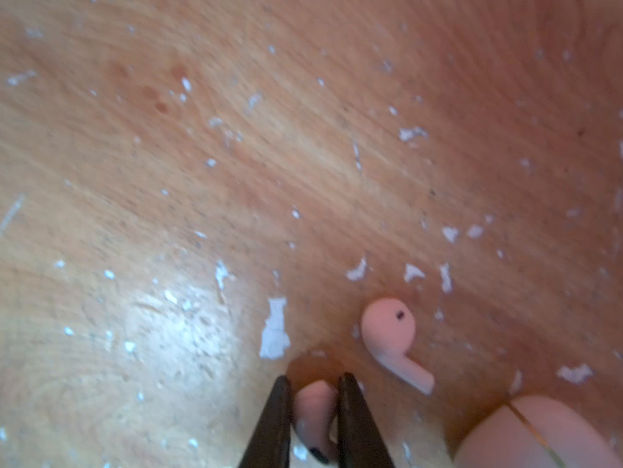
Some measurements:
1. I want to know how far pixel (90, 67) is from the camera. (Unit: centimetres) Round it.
~9cm
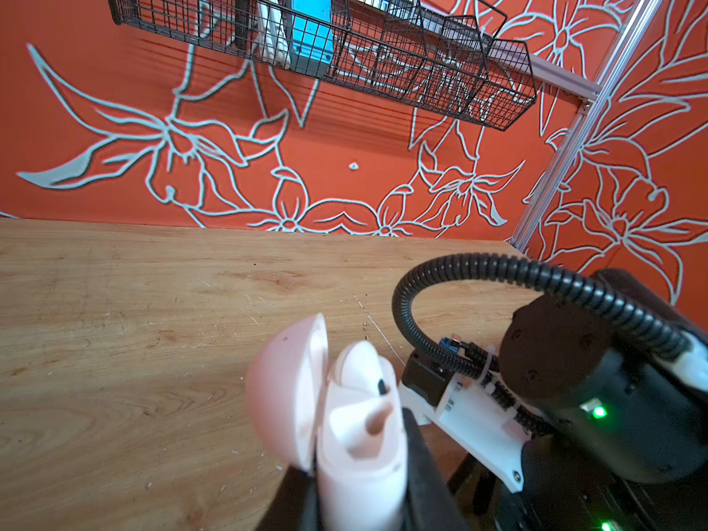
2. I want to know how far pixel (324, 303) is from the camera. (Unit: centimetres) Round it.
~45cm
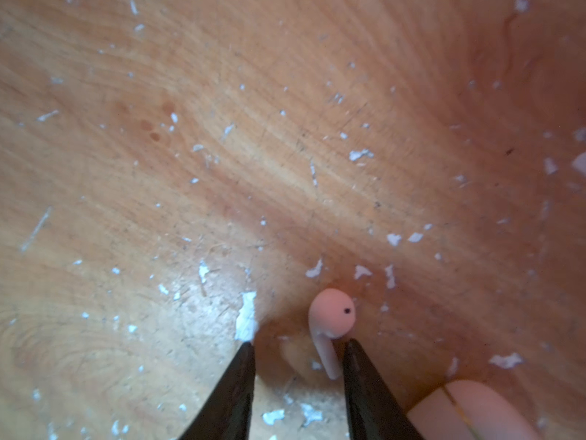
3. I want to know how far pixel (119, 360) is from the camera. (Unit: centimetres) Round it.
~11cm
